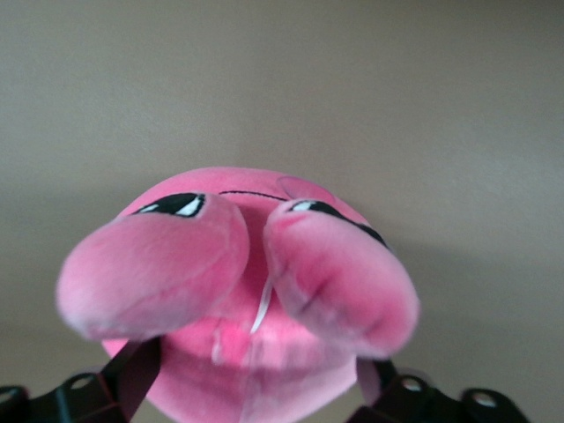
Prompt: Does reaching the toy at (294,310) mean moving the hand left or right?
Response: Right.

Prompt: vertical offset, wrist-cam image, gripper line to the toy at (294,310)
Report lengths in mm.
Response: Up: 39mm.

